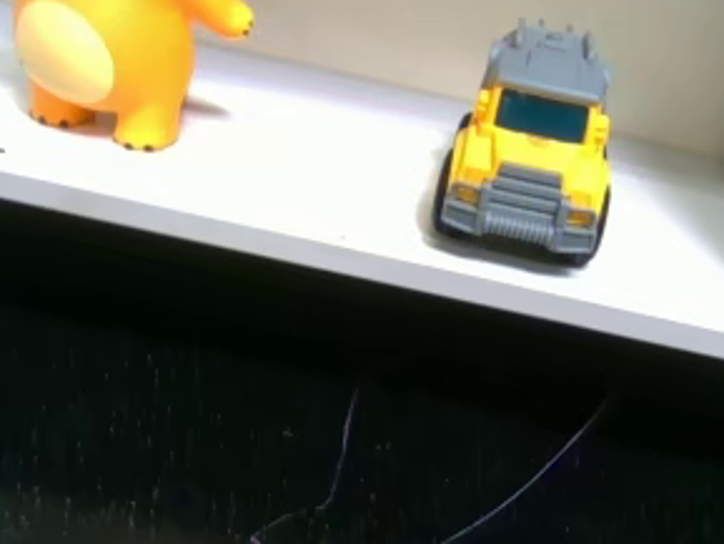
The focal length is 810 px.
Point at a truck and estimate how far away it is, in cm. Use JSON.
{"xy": [522, 189], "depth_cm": 26.9}
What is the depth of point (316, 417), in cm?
35.2
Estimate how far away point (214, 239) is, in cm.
28.8
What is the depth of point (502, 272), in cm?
28.8
